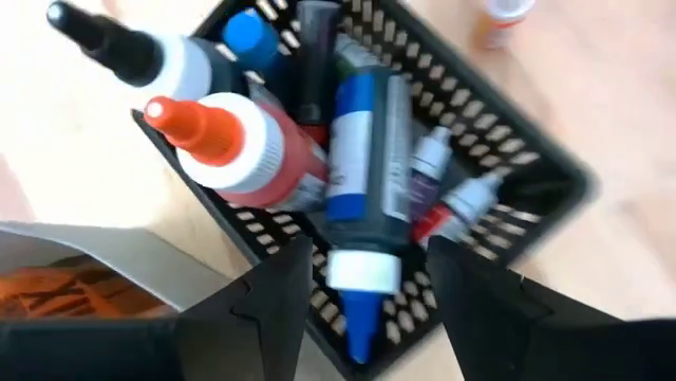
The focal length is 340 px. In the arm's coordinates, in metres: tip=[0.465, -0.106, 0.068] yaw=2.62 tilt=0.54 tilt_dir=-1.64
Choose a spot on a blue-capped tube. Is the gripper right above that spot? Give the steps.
Blue-capped tube: at (359, 201)
Spot straight below the gripper: (379, 251)
Error right in the picture ≈ -0.007 m
Error up in the picture ≈ 0.018 m
Picture right, in the arm's axes = (cos(yaw), sin(yaw)) = (cos(2.62), sin(2.62)) = (-0.867, 0.498)
Picture up, in the arm's axes = (-sin(yaw), cos(yaw)) = (-0.498, -0.867)
Move = error right * picture right + error up * picture up = -0.007 * (-0.867, 0.498) + 0.018 * (-0.498, -0.867) = (-0.003, -0.019) m
Goal = tip + move = (0.465, -0.106) + (-0.003, -0.019) = (0.462, -0.125) m
Distance to move = sqrt((-0.003)^2 + (-0.019)^2) = 0.019 m
Lined up (within 0.02 m)? 0.019 < 0.02, so yes
